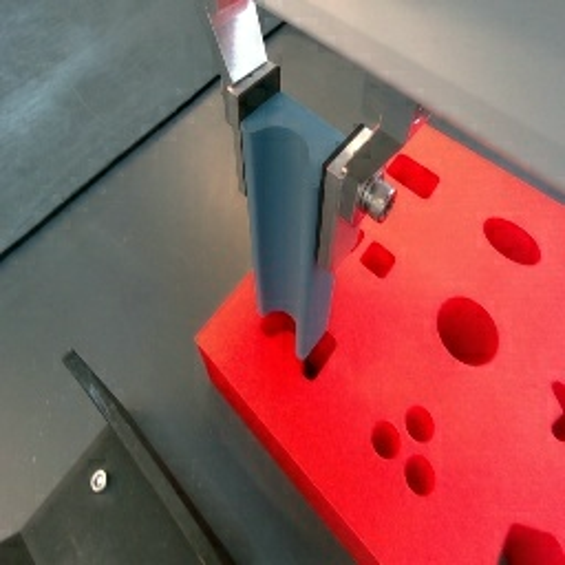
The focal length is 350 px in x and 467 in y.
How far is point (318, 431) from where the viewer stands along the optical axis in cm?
18.2

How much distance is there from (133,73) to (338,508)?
0.36 metres

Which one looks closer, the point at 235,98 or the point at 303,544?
the point at 235,98

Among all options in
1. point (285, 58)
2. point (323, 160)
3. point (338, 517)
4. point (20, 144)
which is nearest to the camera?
point (323, 160)

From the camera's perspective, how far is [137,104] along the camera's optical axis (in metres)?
0.36

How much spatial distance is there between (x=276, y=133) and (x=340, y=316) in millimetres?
107

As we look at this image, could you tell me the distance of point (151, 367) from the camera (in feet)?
0.83

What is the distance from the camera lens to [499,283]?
8.53 inches

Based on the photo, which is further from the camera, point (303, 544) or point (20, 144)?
point (20, 144)

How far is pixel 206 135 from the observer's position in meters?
0.36

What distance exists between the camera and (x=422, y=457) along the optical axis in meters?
0.17

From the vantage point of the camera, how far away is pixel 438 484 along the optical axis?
6.64 inches

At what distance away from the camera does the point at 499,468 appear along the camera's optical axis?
0.560ft

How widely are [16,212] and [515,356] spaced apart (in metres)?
0.39

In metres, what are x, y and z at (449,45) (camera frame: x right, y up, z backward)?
(0.032, 0.033, -0.063)

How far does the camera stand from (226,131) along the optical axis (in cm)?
36.5

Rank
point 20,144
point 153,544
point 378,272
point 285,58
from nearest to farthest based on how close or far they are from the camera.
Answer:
point 153,544, point 378,272, point 20,144, point 285,58

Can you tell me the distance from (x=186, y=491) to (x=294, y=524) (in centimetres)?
7.0

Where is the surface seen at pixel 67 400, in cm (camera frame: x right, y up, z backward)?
(-15.0, -6.4, -24.5)

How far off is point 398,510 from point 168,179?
0.938ft

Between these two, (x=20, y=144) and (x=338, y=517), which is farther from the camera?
(x=20, y=144)

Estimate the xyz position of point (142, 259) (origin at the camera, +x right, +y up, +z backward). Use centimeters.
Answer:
(-11.5, 1.5, -29.6)

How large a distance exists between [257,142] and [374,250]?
13.0cm
